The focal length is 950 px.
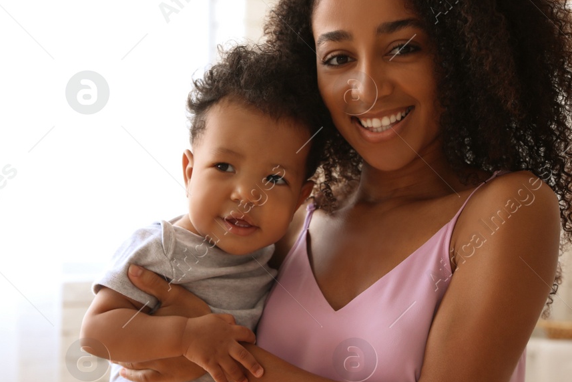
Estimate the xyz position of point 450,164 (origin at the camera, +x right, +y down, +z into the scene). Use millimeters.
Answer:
(258, -41, 1527)

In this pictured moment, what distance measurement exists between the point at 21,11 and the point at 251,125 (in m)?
1.72

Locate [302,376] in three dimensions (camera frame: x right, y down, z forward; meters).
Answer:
(0.02, 0.26, 1.31)

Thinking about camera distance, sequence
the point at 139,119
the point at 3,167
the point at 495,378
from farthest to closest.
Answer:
the point at 139,119 > the point at 3,167 > the point at 495,378

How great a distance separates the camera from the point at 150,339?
1.38m

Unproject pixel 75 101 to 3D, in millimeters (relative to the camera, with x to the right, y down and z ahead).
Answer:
(-695, -297, 3116)

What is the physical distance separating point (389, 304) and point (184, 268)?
33 centimetres

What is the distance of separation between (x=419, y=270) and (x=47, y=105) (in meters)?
1.92

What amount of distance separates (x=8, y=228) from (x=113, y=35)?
2.66 ft

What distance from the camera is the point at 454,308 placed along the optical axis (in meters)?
1.30

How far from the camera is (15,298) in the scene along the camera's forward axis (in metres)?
2.90

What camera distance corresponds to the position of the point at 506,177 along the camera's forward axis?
4.58 ft

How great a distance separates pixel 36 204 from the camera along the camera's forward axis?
297 centimetres

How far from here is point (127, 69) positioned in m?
3.35

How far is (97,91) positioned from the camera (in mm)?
3209

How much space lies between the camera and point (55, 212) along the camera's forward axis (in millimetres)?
3036

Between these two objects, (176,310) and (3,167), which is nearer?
(176,310)

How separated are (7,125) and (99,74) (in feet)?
1.47

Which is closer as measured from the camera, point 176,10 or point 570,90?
point 570,90

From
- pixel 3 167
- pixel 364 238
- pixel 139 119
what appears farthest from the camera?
pixel 139 119

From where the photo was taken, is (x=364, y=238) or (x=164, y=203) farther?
(x=164, y=203)

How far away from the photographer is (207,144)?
155 cm

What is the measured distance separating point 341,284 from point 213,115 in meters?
0.35
